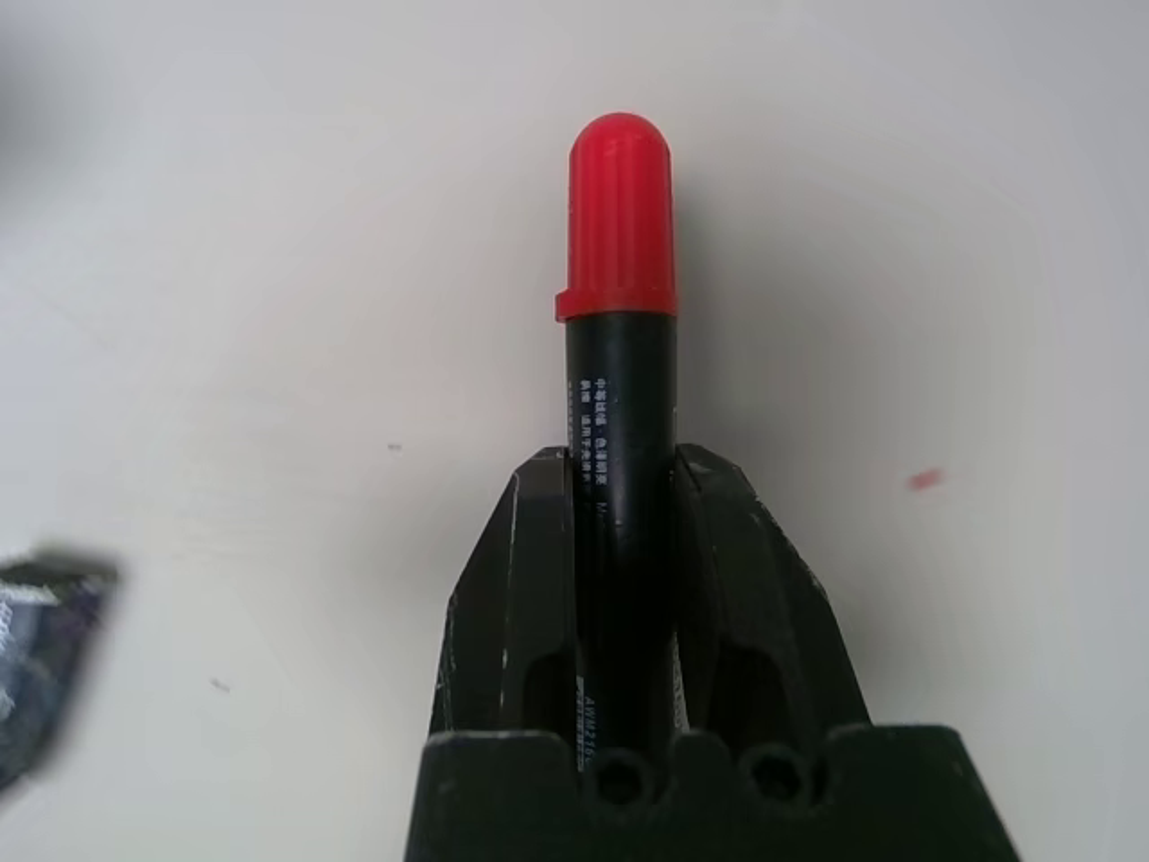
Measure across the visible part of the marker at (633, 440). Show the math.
True size ≈ 1.7 cm
Endpoints: (570, 440), (674, 440)
Apparent size = 674 − 570 = 104 px
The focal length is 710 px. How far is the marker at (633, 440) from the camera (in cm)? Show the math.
Distance = focal length × true size / apparent size = 710 × 1.7 / 104 = 11.6 cm
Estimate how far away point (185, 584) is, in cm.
14.7
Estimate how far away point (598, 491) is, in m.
0.113
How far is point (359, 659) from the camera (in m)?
0.152
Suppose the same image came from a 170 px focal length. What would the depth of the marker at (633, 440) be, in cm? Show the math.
Distance = focal length × true size / apparent size = 170 × 1.7 / 104 = 2.8 cm
